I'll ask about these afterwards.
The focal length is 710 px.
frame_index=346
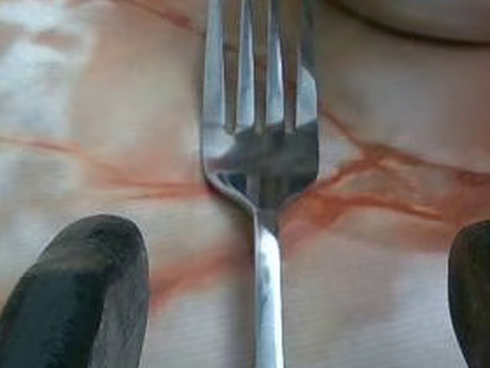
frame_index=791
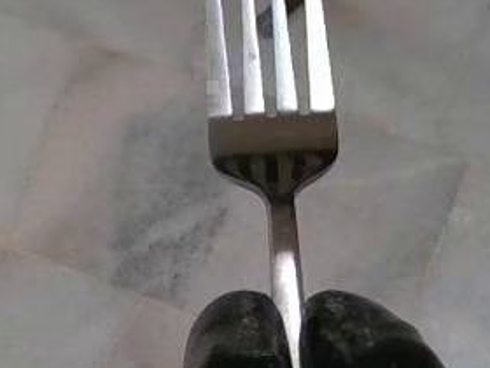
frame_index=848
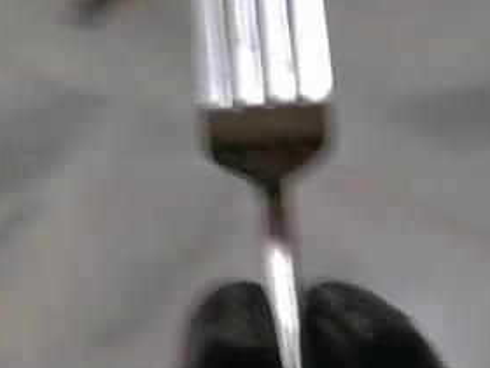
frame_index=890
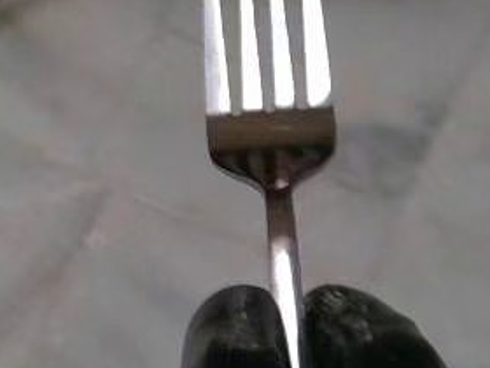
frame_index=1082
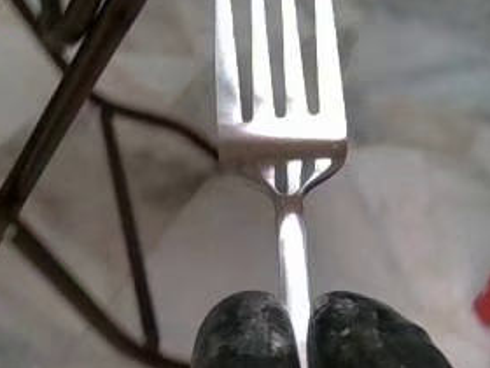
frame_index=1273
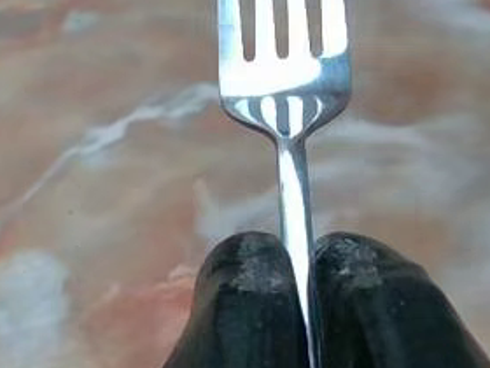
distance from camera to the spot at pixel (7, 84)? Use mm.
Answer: 287 mm.
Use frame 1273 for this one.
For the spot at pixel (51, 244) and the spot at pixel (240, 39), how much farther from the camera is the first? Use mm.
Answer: 70 mm.
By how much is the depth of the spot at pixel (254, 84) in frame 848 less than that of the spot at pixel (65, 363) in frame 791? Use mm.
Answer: 566 mm.
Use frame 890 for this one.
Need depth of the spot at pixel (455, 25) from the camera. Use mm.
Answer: 871 mm.
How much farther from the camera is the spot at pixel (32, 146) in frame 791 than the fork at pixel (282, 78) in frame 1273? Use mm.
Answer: 668 mm.
